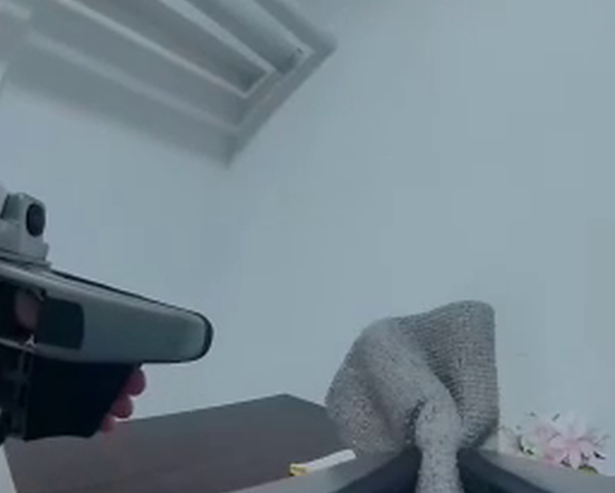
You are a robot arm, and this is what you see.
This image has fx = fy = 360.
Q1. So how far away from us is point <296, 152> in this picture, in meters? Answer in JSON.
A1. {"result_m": 1.45}

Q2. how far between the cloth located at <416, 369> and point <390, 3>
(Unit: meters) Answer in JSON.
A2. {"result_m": 1.58}

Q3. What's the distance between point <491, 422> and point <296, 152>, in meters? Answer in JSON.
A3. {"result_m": 1.41}

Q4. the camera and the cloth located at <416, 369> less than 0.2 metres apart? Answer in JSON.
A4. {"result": true}

